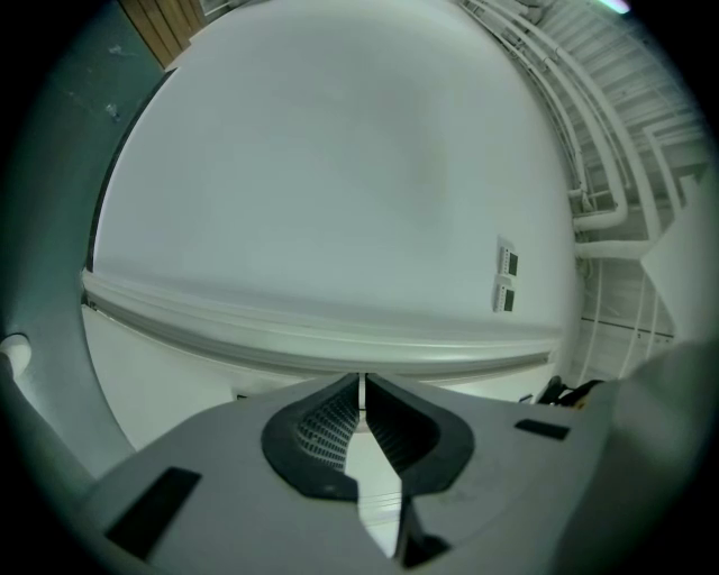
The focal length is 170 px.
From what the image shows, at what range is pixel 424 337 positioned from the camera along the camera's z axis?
1.181 ft

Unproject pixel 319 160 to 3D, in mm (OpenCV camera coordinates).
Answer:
(-99, -267, 302)

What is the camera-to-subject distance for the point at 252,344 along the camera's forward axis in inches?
11.21

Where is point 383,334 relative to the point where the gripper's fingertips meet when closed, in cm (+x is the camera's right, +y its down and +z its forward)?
(2.7, 4.6, 22.8)

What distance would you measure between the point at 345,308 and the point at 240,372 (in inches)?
9.80

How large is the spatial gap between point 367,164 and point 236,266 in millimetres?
349

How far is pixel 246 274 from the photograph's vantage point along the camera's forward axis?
29.0 centimetres

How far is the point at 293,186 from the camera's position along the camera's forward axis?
297mm

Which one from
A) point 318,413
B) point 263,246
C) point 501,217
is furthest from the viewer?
point 501,217

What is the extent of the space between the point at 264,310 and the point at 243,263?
0.10 metres

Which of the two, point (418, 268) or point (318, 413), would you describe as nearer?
point (318, 413)

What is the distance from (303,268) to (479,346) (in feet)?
1.58

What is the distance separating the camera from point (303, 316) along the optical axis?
30.9 centimetres

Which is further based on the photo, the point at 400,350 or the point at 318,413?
the point at 400,350

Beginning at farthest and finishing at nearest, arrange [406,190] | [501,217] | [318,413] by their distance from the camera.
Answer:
[501,217]
[406,190]
[318,413]

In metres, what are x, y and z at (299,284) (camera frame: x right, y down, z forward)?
(-0.129, -0.002, 0.312)

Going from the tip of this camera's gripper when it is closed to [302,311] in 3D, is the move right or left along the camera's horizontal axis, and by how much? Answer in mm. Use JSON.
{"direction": "left", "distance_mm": 131}

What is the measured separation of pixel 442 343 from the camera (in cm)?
37.0

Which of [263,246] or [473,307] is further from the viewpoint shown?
[473,307]

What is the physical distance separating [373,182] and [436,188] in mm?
160

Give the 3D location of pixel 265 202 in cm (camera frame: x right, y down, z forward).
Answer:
(-20.1, -16.6, 28.8)

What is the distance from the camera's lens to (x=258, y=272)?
295 mm

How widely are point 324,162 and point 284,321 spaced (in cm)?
33.6

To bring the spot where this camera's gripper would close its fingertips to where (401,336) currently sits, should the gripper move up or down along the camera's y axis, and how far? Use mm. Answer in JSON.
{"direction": "down", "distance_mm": 54}

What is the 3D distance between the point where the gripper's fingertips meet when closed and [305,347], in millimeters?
244

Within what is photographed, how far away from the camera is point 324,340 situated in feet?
1.03

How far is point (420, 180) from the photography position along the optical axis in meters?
0.35
